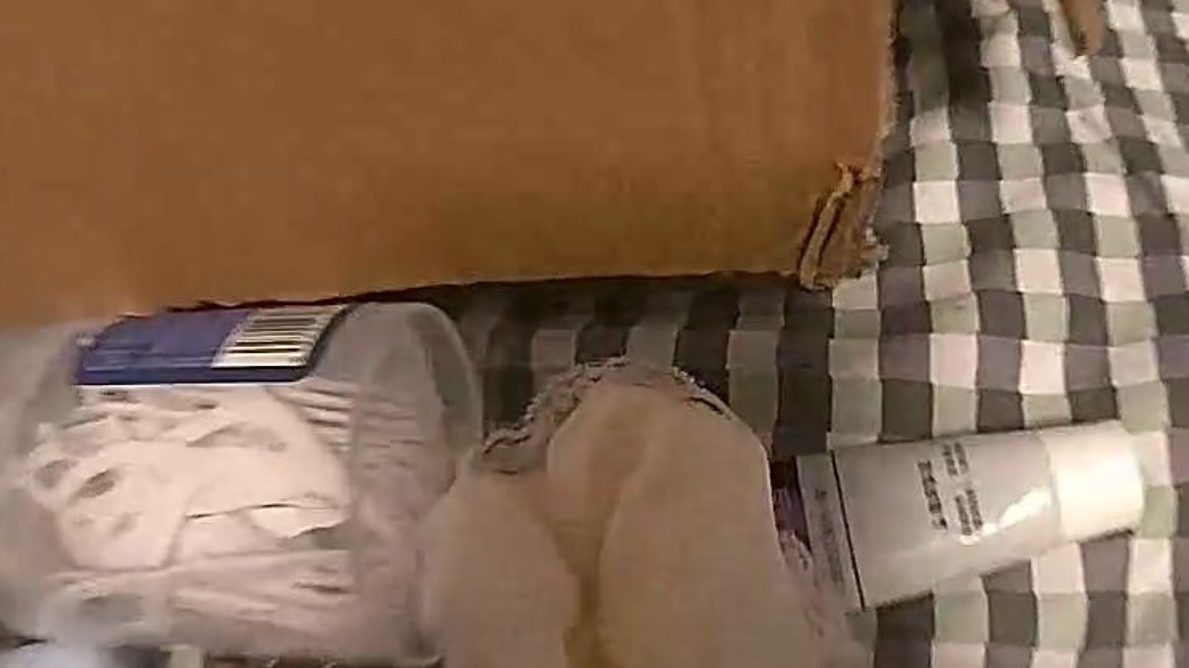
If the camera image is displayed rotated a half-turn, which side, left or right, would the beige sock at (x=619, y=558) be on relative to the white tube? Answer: Right.
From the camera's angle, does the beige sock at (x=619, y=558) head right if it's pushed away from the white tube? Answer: No.
